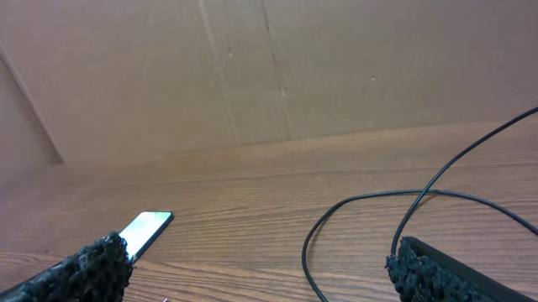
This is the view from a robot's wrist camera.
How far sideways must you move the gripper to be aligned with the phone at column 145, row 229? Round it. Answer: 20cm left.
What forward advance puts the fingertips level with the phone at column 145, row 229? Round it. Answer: Around 28cm.
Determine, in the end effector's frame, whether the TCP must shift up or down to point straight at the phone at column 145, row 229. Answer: Down.
